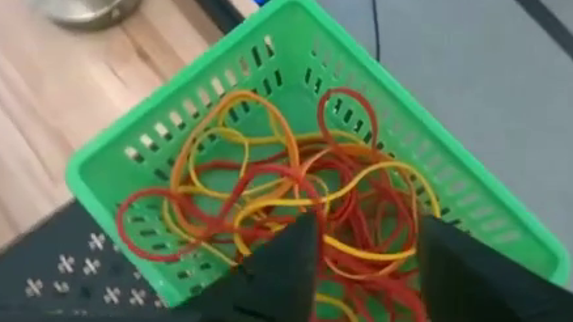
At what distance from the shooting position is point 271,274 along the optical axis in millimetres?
72

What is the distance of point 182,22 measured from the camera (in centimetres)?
38.5

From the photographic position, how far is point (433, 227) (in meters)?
0.093

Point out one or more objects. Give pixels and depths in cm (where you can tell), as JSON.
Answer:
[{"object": "green basket", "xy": [143, 134], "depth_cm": 16.9}, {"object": "rubber bands", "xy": [279, 186]}]

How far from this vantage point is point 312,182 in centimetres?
19.7

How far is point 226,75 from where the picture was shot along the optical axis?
17.7 centimetres

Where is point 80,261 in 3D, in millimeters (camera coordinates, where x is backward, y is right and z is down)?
(-204, -92, 45)

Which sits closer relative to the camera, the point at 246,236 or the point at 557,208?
the point at 246,236

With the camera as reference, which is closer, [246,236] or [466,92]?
[246,236]

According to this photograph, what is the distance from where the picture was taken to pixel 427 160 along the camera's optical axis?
0.556 ft

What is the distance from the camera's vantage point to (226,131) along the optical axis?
19.8cm

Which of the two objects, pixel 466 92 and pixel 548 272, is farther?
pixel 466 92

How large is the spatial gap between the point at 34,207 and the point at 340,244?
27.8 cm

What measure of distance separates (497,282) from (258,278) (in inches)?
1.54

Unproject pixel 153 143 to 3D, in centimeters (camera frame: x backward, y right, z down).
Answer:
(-17.8, -5.3, -0.7)

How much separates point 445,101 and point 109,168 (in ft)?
3.941

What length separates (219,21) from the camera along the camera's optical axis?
37.4 cm

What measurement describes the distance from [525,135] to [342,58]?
1229mm
